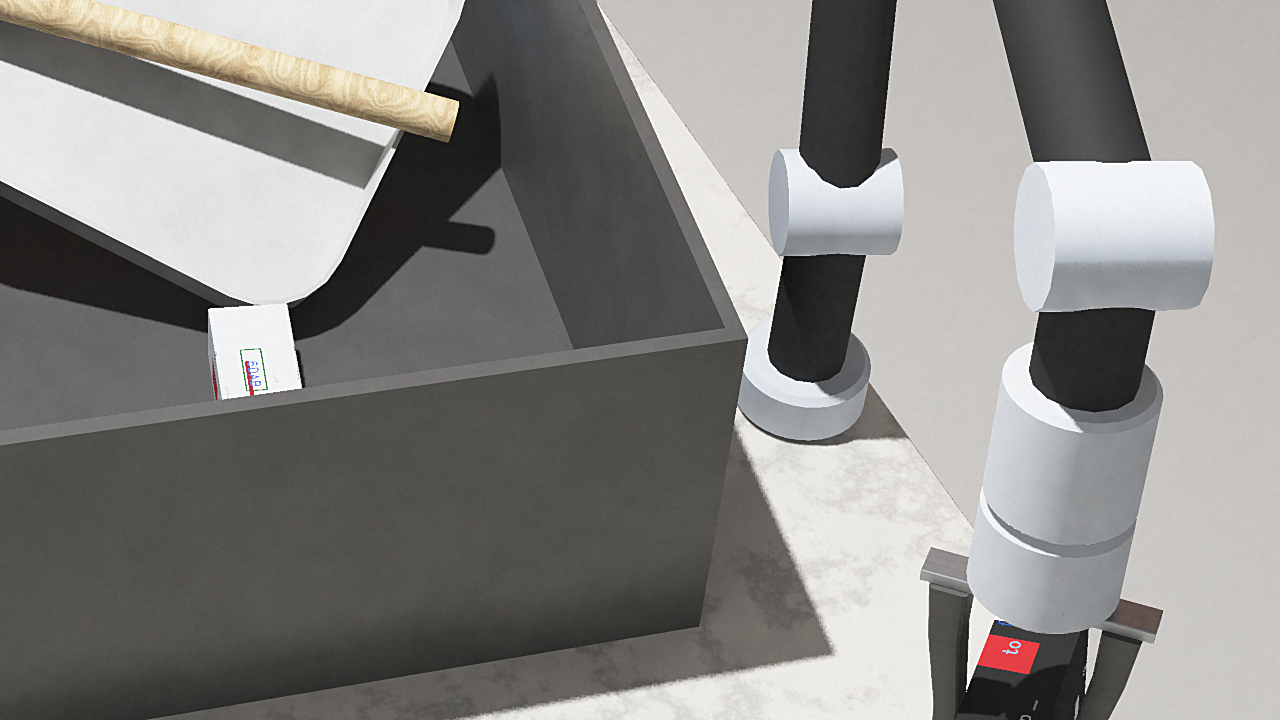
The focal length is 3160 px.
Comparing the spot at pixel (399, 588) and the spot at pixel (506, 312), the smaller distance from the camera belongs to the spot at pixel (399, 588).
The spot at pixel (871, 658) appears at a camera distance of 1.72 meters.
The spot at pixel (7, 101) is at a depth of 1.83 meters.
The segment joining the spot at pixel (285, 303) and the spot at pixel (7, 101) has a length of 0.20 meters.
